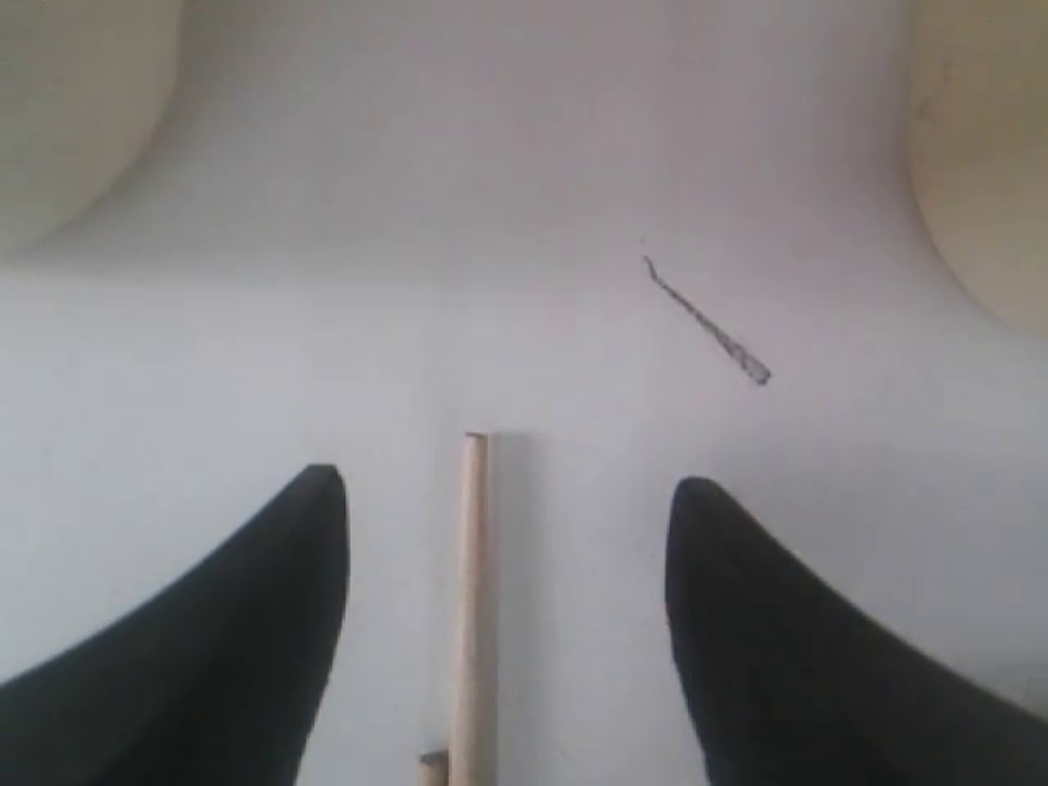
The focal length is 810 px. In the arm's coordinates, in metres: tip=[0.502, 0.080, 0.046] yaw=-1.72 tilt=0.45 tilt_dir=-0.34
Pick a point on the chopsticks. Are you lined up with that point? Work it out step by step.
Chopsticks: pixel (472, 591)
Where the gripper would land: (493, 528)
Error right in the image ≈ -0.004 m
Error up in the image ≈ -0.013 m
Image right, in the arm's axes = (cos(yaw), sin(yaw)) = (cos(-1.72), sin(-1.72)) = (-0.149, -0.989)
Image up, in the arm's axes = (-sin(yaw), cos(yaw)) = (0.989, -0.149)
Move = error right × image right + error up × image up = -0.004 × (-0.149, -0.989) + (-0.013) × (0.989, -0.149) = (-0.012, 0.006) m
Goal = tip + move = (0.502, 0.080) + (-0.012, 0.006) = (0.490, 0.086) m
Distance to move = √((-0.012)² + 0.006²) = 0.013 m
Lined up (within 0.02 m)? 0.013 < 0.02, so yes
